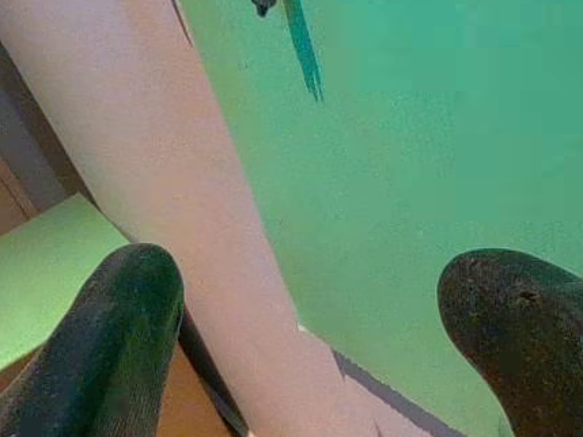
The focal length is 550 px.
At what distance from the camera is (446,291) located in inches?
3.96

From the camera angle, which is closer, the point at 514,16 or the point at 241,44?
the point at 514,16

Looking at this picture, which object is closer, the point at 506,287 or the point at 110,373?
the point at 110,373

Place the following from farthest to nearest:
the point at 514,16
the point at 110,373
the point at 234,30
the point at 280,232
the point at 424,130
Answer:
the point at 280,232, the point at 234,30, the point at 424,130, the point at 514,16, the point at 110,373

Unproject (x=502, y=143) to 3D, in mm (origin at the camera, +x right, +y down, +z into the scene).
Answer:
(53, -19, 140)

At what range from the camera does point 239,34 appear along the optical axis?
0.225m

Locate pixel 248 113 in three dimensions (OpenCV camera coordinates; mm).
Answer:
(-20, -49, 257)

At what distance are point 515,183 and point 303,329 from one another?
24.6 cm

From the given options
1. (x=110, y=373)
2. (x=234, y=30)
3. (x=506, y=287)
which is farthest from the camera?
(x=234, y=30)

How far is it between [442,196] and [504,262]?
0.268 ft

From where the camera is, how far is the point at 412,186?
0.588 ft

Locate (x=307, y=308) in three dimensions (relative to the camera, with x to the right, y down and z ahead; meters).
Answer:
(0.010, 0.055, 0.331)

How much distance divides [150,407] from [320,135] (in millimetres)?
149

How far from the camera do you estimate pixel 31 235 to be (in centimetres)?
93.5

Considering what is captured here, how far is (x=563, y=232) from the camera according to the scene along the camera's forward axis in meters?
0.137

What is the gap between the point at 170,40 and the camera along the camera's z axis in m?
0.312

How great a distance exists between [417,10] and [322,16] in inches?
1.64

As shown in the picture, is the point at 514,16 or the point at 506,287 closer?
the point at 506,287

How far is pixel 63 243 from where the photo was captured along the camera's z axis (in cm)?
87.5

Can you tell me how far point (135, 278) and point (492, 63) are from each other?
0.097 metres

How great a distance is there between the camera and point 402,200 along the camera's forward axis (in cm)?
18.7

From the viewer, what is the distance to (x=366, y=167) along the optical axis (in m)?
0.196

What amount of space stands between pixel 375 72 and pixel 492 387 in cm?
10.6
